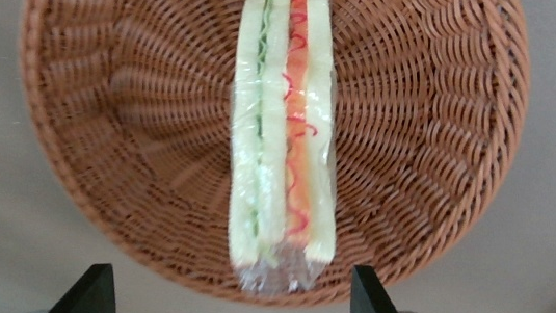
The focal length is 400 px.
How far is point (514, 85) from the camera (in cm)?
21.2
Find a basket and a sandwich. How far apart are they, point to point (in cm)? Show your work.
Basket: at (117, 95), depth ≈ 29.2 cm
Sandwich: at (282, 131), depth ≈ 19.2 cm
Gap in the image plane ≈ 11.9 cm
Depth gap = 29.2 − 19.2 = 10.0 cm
Straight-line distance = √(gap in the image plane² + depth gap²) = √(11.9² + 10.0²) = 15.5 cm
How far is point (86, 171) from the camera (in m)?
0.286
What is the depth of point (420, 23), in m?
0.245
